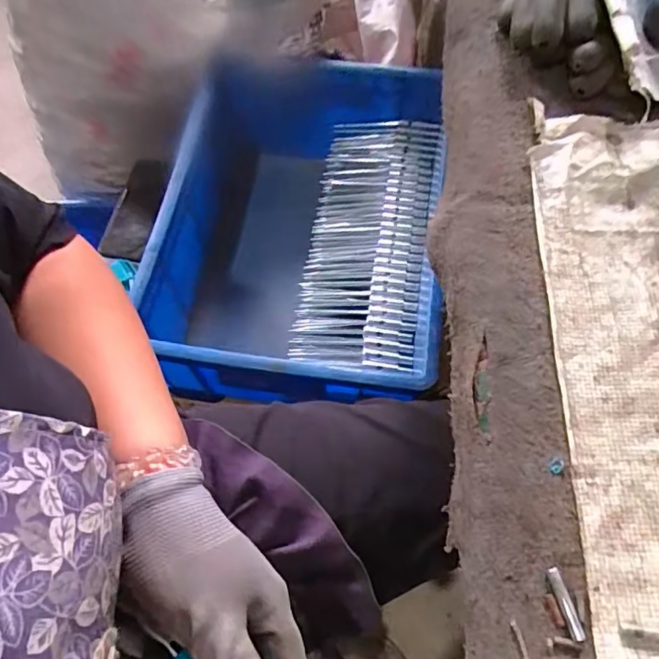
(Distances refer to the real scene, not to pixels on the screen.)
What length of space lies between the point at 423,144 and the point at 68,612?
2.022 ft

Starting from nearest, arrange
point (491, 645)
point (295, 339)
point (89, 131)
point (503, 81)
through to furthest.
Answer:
point (491, 645) → point (503, 81) → point (295, 339) → point (89, 131)

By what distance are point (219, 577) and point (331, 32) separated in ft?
3.361

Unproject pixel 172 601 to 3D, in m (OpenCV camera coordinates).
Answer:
(-0.076, 0.131, 0.234)

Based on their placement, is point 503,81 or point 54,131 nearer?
point 503,81

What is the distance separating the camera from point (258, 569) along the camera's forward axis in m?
0.261

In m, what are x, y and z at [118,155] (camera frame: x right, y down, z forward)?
(-0.327, -0.265, 0.811)

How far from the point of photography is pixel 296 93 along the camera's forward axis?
66.7 centimetres

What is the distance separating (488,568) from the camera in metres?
0.221

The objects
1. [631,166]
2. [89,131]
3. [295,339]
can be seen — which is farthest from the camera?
[89,131]

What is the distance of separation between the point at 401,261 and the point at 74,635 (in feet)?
1.544

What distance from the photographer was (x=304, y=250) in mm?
632

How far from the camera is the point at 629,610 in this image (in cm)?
21.5

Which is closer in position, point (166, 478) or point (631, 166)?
point (166, 478)

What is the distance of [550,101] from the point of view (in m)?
0.355

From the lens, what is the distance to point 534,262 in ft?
0.973

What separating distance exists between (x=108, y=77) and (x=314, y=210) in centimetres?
30.4

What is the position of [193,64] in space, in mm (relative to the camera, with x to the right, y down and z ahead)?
(-154, -297, 606)

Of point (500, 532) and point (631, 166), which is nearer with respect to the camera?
point (500, 532)

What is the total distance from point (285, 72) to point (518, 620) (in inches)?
25.01

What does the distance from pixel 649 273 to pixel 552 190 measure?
0.243 feet

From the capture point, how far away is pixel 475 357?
0.276 meters

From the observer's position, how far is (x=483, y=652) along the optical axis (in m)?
0.206
